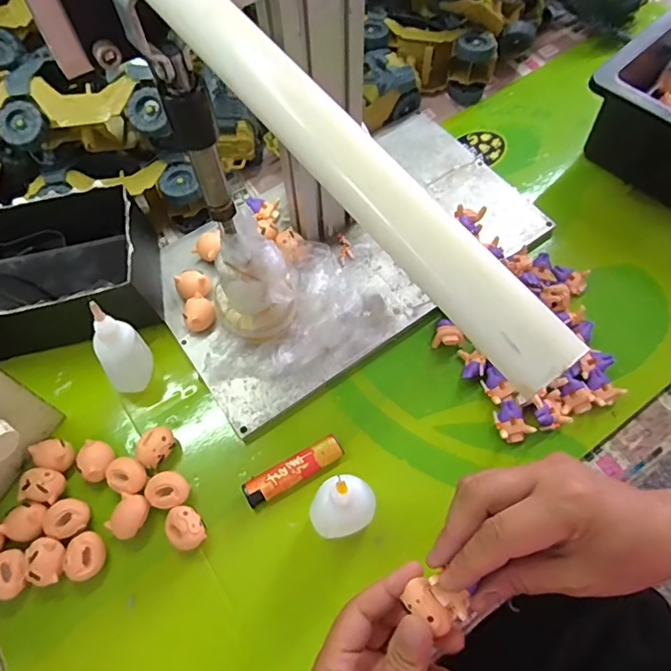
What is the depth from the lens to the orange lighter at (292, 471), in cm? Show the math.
Opposite edges: (246, 498), (340, 445)
Real size across the view ≈ 8.4 cm
Size in pixels = sqrt((340 - 246)^2 + (498 - 445)^2) = 108 px
Focal length ≈ 520 px
Depth = focal length * real size / size in pixels = 520 * 8.4 / 108 = 40.4 cm
